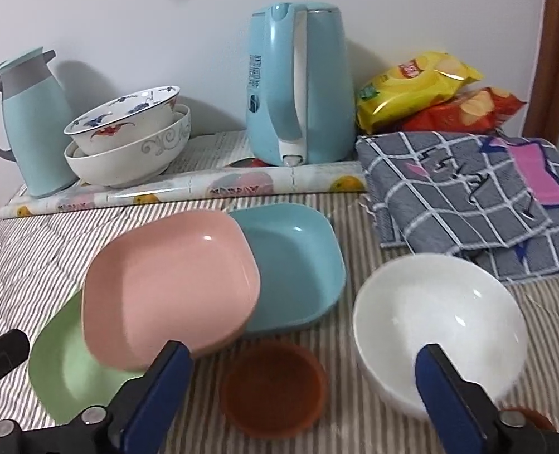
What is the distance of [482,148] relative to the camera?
1.057ft

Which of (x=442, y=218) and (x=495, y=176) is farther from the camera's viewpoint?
(x=495, y=176)

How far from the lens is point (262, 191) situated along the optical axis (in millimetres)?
395

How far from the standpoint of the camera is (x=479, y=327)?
0.21 metres

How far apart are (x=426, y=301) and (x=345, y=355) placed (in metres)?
0.07

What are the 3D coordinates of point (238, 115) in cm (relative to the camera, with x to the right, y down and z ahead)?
(-7.0, -18.6, 54.7)

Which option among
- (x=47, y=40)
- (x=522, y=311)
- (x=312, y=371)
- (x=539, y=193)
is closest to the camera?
(x=312, y=371)

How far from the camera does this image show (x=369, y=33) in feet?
1.47

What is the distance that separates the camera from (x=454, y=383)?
0.08 meters

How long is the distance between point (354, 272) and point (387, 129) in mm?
235

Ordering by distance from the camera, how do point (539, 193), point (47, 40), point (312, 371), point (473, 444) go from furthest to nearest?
1. point (47, 40)
2. point (539, 193)
3. point (312, 371)
4. point (473, 444)

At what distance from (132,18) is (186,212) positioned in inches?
15.01

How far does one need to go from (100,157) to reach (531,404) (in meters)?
0.51

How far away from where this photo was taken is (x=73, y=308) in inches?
11.02

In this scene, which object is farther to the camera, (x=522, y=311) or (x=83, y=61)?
(x=83, y=61)

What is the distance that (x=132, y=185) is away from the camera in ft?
1.40

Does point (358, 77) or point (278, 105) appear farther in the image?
point (358, 77)

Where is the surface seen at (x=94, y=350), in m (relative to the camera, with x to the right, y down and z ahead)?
(-0.131, 0.082, 0.204)

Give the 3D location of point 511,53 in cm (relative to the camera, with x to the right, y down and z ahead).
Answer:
(38.1, -30.6, 42.7)

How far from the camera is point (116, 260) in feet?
0.93

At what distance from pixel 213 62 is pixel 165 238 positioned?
0.33 metres

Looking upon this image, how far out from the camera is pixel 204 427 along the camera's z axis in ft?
0.70

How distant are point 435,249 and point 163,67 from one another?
48.2 cm
